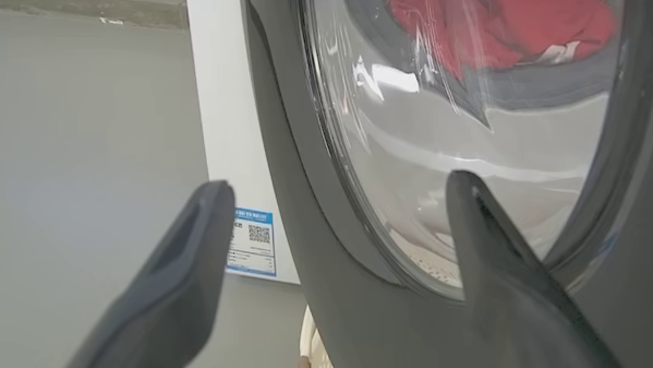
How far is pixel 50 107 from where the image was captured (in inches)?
39.57

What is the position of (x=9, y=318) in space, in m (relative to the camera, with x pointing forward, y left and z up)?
(0.659, 0.365, -0.152)

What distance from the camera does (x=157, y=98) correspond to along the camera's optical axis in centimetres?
101.1

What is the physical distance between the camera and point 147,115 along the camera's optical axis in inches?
38.58

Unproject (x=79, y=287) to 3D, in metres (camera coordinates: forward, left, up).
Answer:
(0.696, 0.303, -0.125)

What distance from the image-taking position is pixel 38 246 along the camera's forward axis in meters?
0.747

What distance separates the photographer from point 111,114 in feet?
3.234

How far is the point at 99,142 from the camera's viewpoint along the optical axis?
36.16 inches

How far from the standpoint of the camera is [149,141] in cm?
92.0

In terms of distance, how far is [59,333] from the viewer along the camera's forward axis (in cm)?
64.2

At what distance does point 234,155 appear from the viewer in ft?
1.843

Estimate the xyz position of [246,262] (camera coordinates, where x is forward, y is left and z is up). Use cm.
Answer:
(66.4, 9.4, -9.2)
